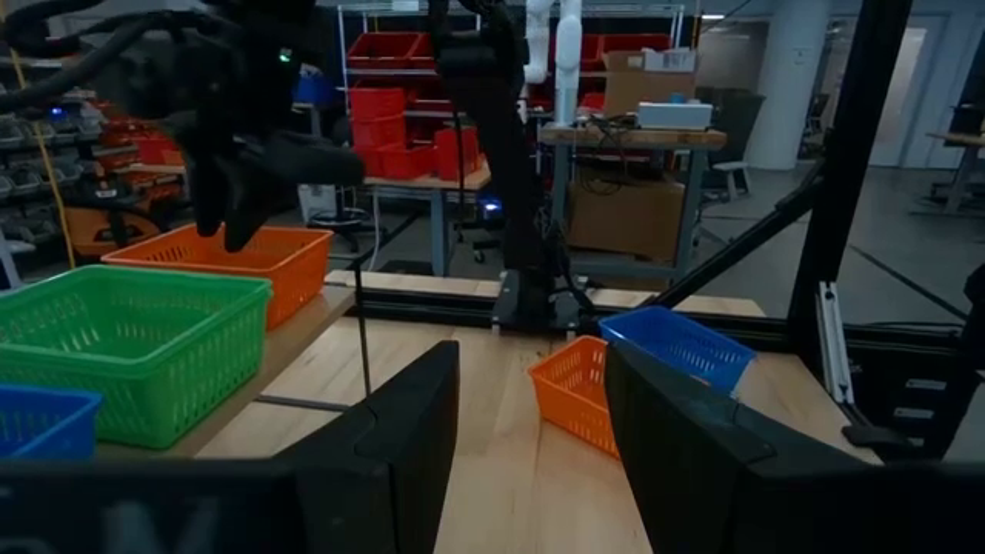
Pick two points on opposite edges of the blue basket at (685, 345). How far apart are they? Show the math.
Real size: about 16.5 cm
Opposite edges: (616, 315), (743, 372)
Apparent size = sqrt((743 - 616)^2 + (372 - 315)^2) = 139 px
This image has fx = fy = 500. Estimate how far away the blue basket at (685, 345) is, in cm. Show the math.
Depth = focal length * real size / apparent size = 500 * 16.5 / 139 = 59.4 cm
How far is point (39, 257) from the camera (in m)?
3.307
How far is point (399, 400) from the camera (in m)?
0.075
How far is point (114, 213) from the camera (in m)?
3.363
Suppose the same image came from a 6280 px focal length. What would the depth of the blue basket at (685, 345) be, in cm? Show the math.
Depth = focal length * real size / apparent size = 6280 * 16.5 / 139 = 745.5 cm
